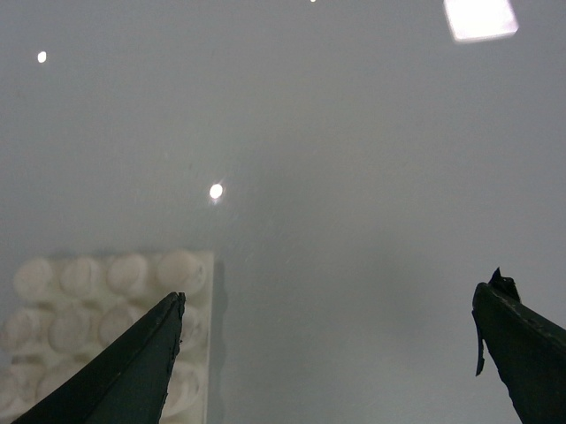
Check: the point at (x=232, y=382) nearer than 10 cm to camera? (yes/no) No
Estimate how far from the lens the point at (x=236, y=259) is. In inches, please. 9.4 in
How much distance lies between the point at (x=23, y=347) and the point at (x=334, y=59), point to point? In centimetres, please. 30.3 cm
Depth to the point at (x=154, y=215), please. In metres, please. 0.259 m
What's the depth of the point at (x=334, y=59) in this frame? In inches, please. 11.3 in
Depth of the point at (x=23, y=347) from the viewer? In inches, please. 8.7 in
